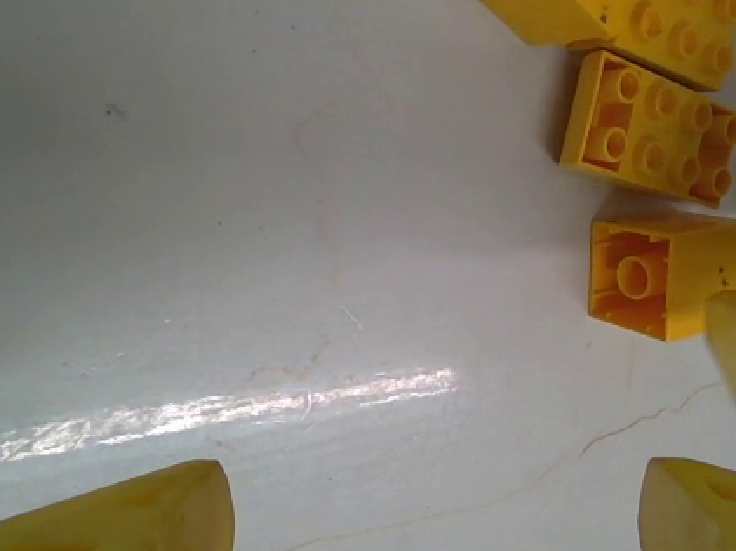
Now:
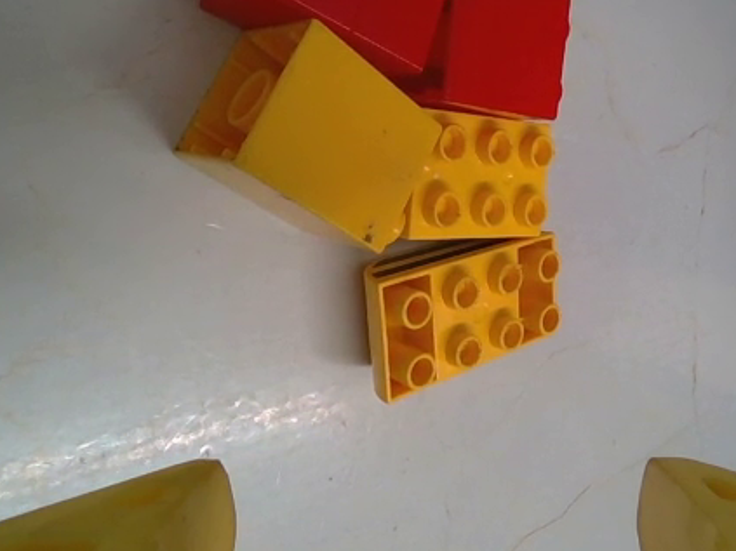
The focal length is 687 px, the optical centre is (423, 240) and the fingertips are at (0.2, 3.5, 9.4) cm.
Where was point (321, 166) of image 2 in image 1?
out of view
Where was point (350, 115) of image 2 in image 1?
out of view
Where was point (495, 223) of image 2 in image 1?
[690, 53]
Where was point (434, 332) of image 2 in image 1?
[631, 122]
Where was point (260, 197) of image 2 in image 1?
[500, 2]
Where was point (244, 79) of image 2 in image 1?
out of view
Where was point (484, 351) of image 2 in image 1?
[665, 166]
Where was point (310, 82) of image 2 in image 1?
out of view
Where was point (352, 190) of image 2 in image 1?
out of view
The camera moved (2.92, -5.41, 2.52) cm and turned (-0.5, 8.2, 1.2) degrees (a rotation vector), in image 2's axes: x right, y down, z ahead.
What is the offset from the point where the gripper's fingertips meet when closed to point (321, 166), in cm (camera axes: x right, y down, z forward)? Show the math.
Match in image 1: out of view, so can't triangulate
Depth: about 13.1 cm
Right of the camera = (x - centre x) * depth / focal length = (321 - 423) * 13.1 / 687 = -1.9 cm
Down from the camera = (y - centre y) * depth / focal length = (166 - 240) * 13.1 / 687 = -1.4 cm
Offset = (right, down, depth) - fingertips = (-1.9, -1.4, 13.1) - (0.2, 3.5, 9.4) = (-2.1, -4.9, 3.7) cm
Between the fingers? no
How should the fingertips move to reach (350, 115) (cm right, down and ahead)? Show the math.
Match in image 1: out of view, so can't triangulate
Depth: about 13.3 cm
Right of the camera = (x - centre x) * depth / focal length = (350 - 423) * 13.3 / 687 = -1.4 cm
Down from the camera = (y - centre y) * depth / focal length = (115 - 240) * 13.3 / 687 = -2.4 cm
Offset = (right, down, depth) - fingertips = (-1.4, -2.4, 13.3) - (0.2, 3.5, 9.4) = (-1.6, -5.9, 3.9) cm
Between the fingers? no
